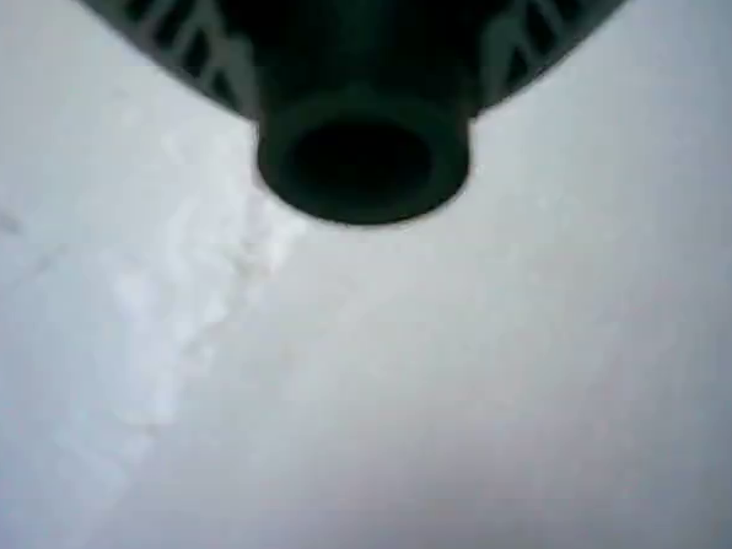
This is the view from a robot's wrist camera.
the surface at [564, 365] z distance from camera = 0.220 meters.
the surface at [199, 351]/the surface at [726, 26] closer to camera = The surface at [726, 26].
est. distance the surface at [685, 120] to the surface at [199, 351] = 0.192 meters.
viewer distance to the surface at [561, 473] = 0.241 meters.
viewer distance to the surface at [688, 428] = 0.232 meters.
